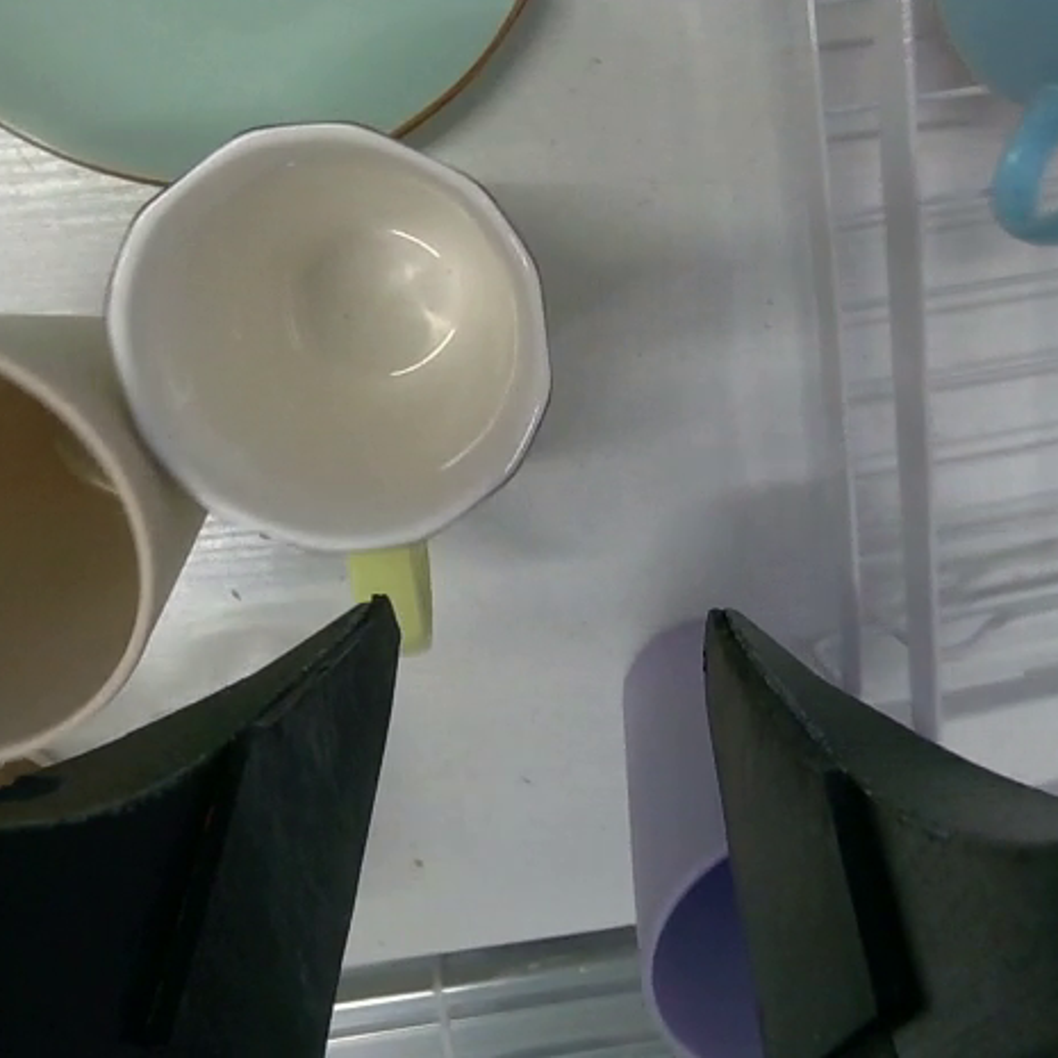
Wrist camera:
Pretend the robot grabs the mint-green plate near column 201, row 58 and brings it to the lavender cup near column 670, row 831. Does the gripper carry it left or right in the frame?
Right.
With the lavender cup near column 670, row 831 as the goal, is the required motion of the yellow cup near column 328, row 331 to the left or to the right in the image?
Right.
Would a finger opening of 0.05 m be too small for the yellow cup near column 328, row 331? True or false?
True.
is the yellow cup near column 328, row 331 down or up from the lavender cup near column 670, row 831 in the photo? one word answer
Up.
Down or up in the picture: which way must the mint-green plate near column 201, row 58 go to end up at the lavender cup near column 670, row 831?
Down.
